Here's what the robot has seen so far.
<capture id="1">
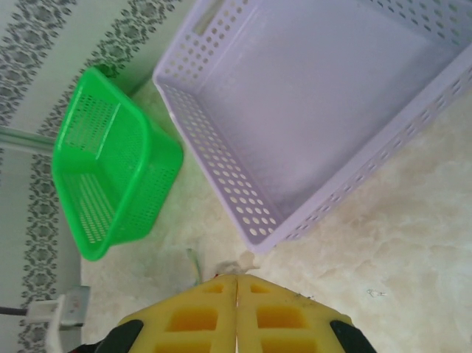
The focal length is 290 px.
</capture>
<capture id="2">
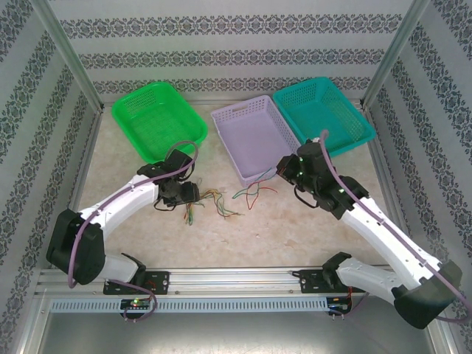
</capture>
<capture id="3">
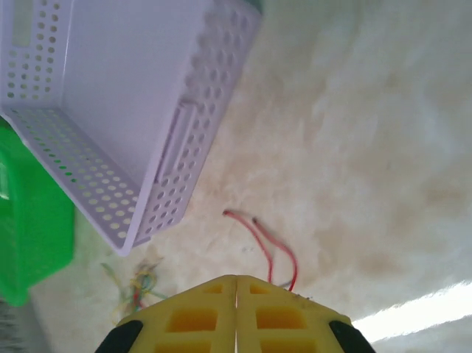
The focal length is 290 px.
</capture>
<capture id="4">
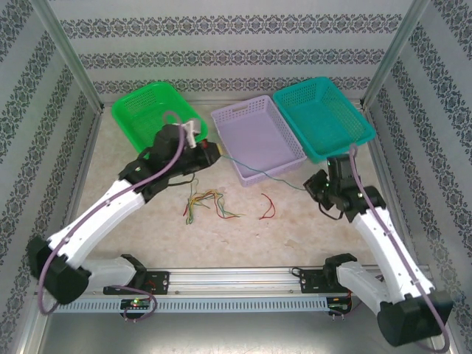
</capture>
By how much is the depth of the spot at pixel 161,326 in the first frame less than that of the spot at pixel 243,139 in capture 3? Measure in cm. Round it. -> 21
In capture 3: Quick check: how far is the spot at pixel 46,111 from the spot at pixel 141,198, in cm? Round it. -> 32
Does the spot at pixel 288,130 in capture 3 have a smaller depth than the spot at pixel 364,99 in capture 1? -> yes
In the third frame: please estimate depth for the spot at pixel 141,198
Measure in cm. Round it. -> 24
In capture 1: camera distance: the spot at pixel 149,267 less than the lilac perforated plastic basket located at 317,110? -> no
